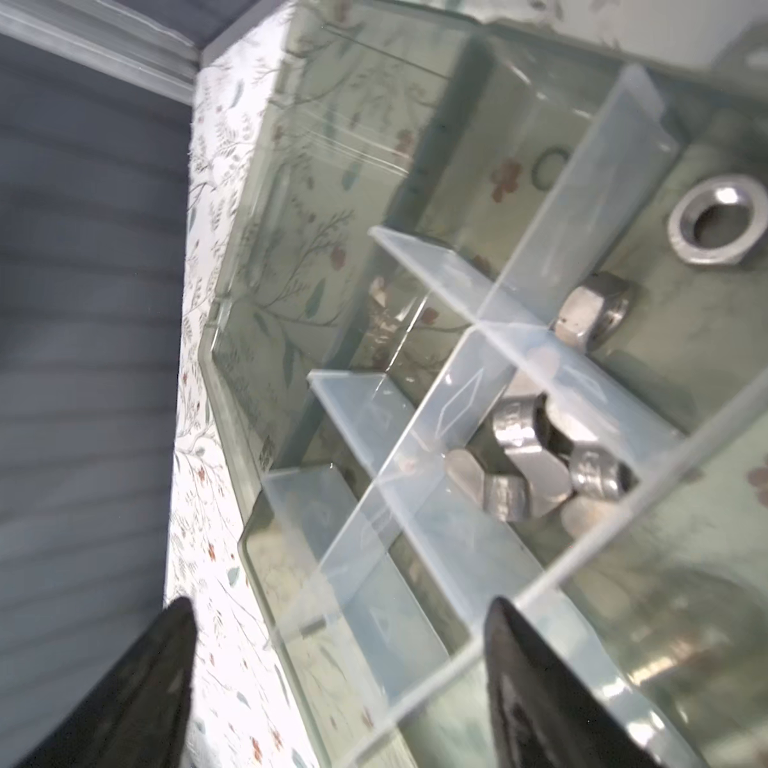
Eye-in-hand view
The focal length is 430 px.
**does the gripper's pointing line pass within 2 centimeters of the dividers at (419, 479)**
no

**How far to go forward till I'm level with the dividers at (419, 479)?**
8.2 centimeters along the approach axis.

